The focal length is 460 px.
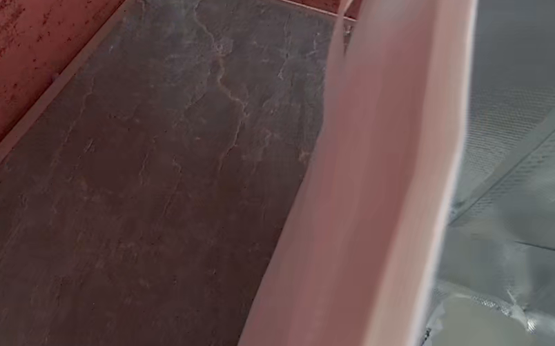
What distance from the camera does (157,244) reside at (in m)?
0.37

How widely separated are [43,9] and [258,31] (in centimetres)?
22.6

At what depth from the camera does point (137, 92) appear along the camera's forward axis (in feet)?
1.46

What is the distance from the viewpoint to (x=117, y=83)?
45.0 centimetres

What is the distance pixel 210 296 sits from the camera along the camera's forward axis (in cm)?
35.2

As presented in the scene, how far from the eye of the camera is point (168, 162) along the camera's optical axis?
0.41 meters

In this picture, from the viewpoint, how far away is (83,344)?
32.3 centimetres

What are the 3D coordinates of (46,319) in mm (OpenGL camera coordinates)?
(-173, -102, -328)

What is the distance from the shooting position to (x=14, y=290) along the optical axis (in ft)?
1.10

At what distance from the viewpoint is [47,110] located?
16.62 inches

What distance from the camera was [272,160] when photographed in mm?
422

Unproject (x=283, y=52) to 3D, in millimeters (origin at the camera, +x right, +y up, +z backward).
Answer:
(2, 120, -493)

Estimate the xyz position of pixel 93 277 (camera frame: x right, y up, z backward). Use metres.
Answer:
(-0.145, -0.076, -0.349)

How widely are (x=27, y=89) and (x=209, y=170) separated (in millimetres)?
212
